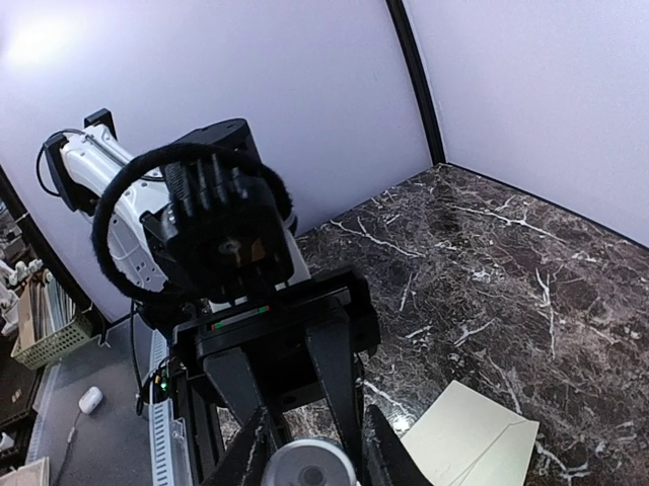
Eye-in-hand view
**Which way to the envelope from the tool tip, left or right?**
To line up with the envelope, the gripper must shift right.

**Still short of the envelope after the jaws advance 3 inches straight ahead? Reply YES or NO.**
YES

**Find how much the envelope is above or below the end effector axis, per the wrist camera. Measure in inches.**
Seen from the wrist camera, the envelope sits off the gripper axis vertically, at 9.5 inches down.

